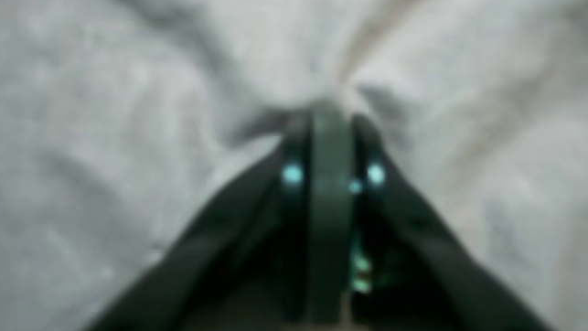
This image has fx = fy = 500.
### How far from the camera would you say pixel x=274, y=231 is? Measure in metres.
About 0.090 metres.

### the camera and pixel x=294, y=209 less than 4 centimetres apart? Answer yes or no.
No.

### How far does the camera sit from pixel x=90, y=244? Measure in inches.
About 4.7 inches.

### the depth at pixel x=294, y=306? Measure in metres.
About 0.105 metres.

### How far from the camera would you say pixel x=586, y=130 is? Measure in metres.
About 0.130 metres.

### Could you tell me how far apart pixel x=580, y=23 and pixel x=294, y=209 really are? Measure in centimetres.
About 9.5 centimetres.

